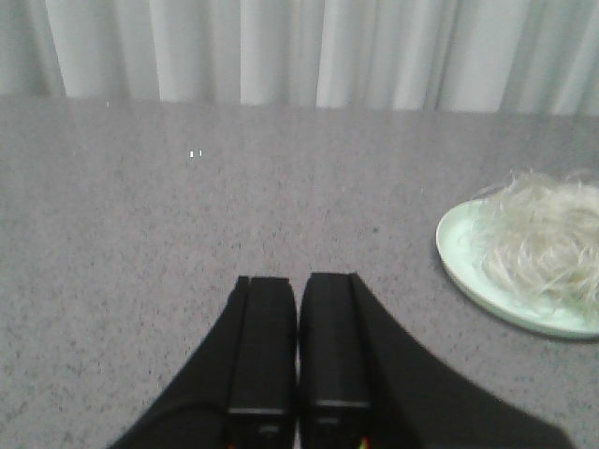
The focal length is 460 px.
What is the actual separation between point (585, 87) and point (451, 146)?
0.966 ft

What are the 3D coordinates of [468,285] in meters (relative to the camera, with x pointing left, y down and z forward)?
(-0.141, 0.069, 0.388)

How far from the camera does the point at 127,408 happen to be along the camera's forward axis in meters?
0.31

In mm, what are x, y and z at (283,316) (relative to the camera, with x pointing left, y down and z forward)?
(4, 24, 97)

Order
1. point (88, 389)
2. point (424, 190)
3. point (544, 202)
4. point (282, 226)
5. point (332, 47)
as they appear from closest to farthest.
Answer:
point (88, 389) → point (544, 202) → point (282, 226) → point (424, 190) → point (332, 47)

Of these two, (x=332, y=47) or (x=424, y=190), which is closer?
(x=424, y=190)

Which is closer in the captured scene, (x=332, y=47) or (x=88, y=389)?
(x=88, y=389)

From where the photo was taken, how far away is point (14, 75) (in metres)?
0.76

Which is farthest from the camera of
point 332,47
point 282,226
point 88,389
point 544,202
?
point 332,47

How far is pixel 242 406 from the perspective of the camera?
7.2cm

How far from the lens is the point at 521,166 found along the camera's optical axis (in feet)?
1.98

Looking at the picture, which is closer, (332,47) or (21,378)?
(21,378)

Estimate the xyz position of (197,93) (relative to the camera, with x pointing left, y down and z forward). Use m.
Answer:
(0.171, -0.185, 0.771)

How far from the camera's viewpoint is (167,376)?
33.1cm

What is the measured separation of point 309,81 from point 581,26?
419 millimetres

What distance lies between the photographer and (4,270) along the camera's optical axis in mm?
415

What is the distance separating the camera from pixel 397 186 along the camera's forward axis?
55.3 centimetres

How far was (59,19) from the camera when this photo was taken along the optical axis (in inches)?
27.33

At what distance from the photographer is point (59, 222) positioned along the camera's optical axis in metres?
0.47

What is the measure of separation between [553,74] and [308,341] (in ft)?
2.66

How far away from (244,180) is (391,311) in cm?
25.1

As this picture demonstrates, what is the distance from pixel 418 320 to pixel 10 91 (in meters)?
0.75

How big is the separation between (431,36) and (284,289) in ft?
2.26
